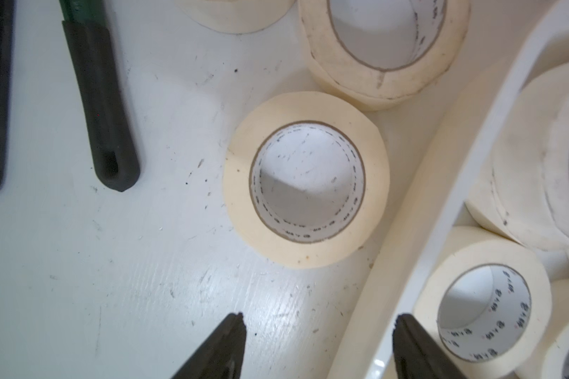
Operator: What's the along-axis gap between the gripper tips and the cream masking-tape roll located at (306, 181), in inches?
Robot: Looks like 4.7 in.
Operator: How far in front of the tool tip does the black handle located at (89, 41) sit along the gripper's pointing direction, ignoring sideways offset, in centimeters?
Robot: 12.0 cm forward.
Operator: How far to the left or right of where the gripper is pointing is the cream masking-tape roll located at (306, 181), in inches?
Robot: It's 0.5 in to the left.
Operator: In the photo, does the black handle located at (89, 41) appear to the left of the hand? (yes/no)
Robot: Yes.
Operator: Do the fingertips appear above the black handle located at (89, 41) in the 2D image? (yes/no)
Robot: No.
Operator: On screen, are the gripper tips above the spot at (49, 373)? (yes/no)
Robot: Yes.
